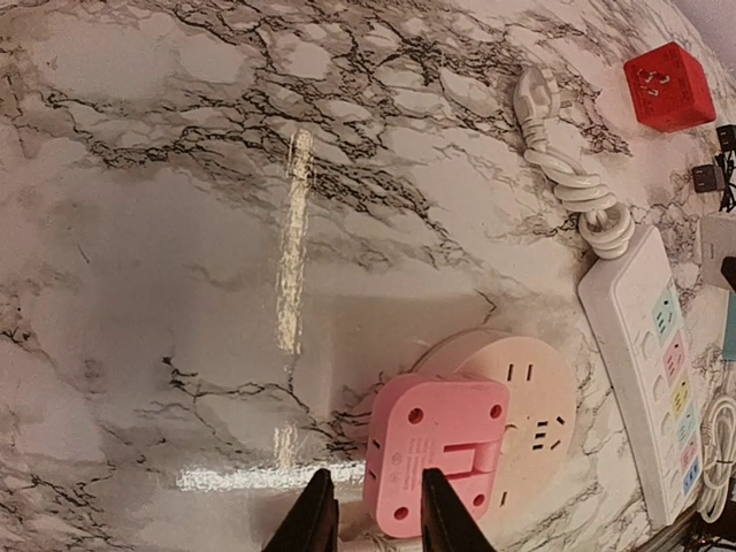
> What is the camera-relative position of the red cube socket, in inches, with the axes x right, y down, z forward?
(9.3, -6.4, 8.8)
